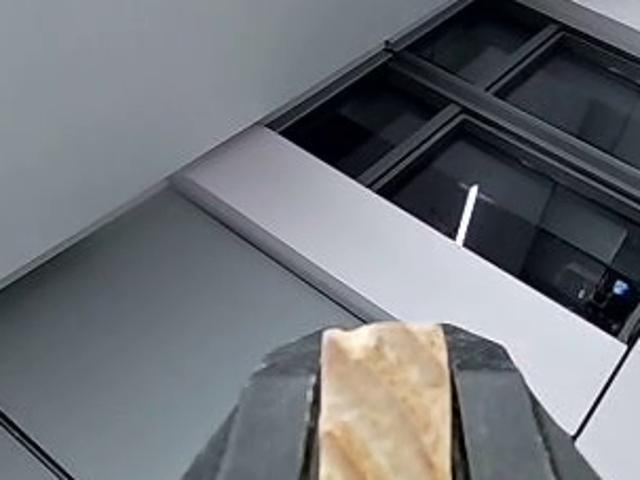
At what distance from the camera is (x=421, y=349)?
7.3 centimetres

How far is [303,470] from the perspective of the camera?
0.06 metres

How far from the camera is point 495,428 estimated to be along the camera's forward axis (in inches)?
2.46

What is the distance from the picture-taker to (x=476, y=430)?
6.2 centimetres

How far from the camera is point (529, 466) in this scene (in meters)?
0.06

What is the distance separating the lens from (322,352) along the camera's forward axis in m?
0.07
